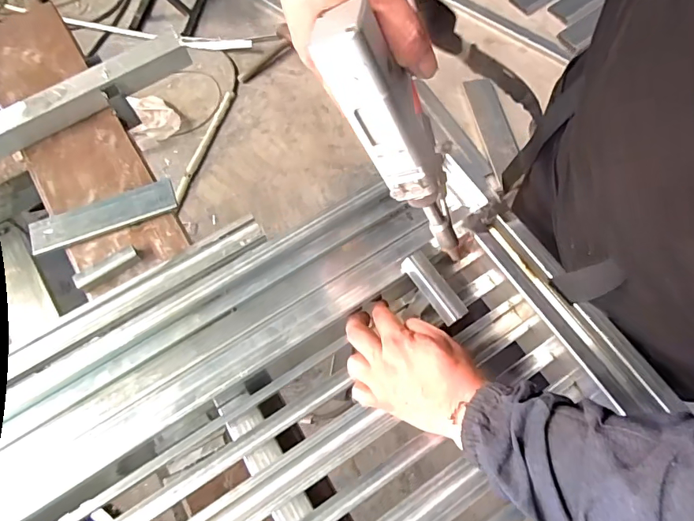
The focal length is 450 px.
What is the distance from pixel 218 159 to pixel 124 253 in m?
0.932

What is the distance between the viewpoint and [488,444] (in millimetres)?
351

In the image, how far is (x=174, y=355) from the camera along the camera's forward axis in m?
0.498

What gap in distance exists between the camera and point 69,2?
70.54 inches

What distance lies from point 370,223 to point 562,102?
0.787 ft

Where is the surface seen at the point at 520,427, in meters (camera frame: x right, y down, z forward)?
(0.134, 0.129, 0.350)

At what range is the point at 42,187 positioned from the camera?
2.139 feet

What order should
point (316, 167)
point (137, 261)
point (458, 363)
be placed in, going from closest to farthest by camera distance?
point (458, 363)
point (137, 261)
point (316, 167)

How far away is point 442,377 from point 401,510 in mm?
147

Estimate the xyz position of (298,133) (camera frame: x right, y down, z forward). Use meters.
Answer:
(-0.161, -0.422, 1.500)

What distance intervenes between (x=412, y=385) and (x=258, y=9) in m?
1.695

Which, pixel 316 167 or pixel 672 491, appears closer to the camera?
pixel 672 491

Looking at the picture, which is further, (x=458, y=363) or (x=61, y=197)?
(x=61, y=197)

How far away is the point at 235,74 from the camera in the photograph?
161.5 cm

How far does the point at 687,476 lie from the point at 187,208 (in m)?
1.395

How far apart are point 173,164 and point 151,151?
0.083 m

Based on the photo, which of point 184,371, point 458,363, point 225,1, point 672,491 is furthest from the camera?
point 225,1

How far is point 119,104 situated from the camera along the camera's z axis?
2.277ft

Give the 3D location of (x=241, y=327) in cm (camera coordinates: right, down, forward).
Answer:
(-11.9, 7.7, 51.4)

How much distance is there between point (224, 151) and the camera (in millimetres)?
1485

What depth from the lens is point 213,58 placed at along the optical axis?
1632 mm

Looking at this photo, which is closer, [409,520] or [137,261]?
[409,520]

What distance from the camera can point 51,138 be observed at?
0.683 m
